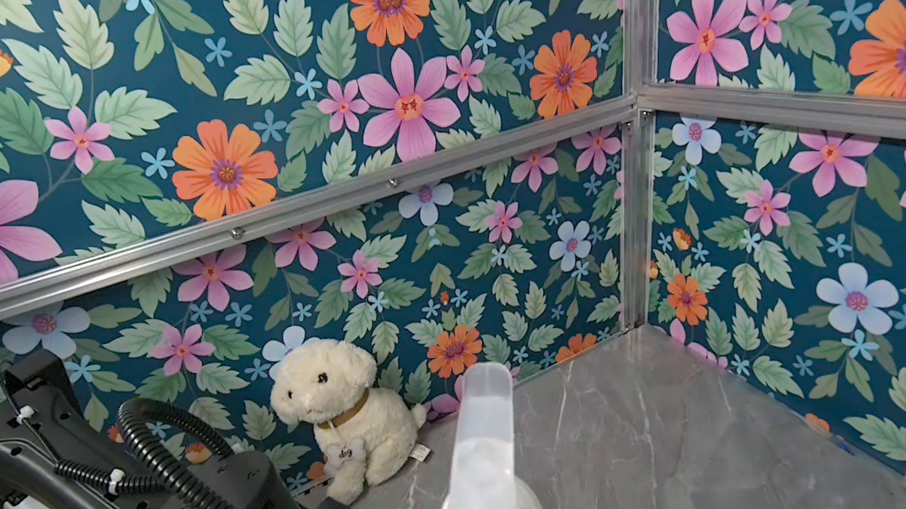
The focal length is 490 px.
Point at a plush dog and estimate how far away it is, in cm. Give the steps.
Pixel: (326, 390)
Endpoints: (306, 342), (393, 475)
Size in pixels = √((393 − 306)² + (475 − 342)²) = 159 px
True size ≈ 22.4 cm
Distance = focal length × true size ÷ size in pixels = 490 × 22.4 ÷ 159 = 69.0 cm
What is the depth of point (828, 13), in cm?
52.7
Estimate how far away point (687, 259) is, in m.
0.81
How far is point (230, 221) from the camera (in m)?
0.60
